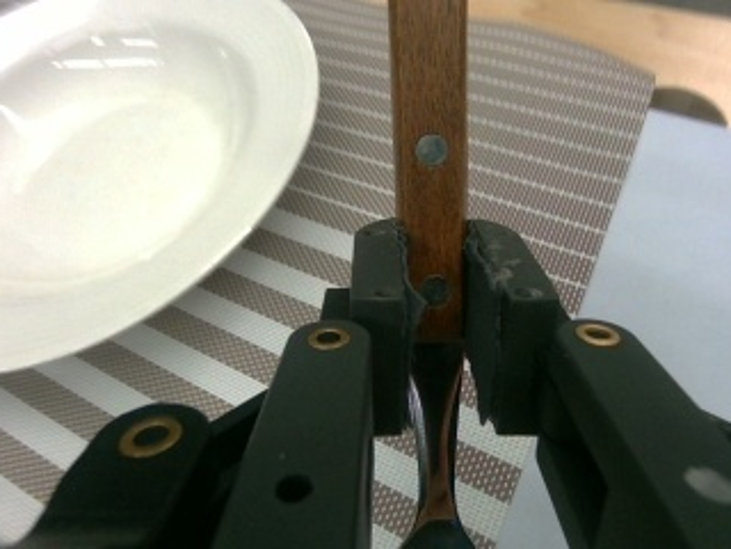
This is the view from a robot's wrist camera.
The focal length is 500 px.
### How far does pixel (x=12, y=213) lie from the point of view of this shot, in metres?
0.238

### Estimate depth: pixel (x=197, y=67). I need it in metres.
0.249

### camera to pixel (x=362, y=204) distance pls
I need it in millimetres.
214

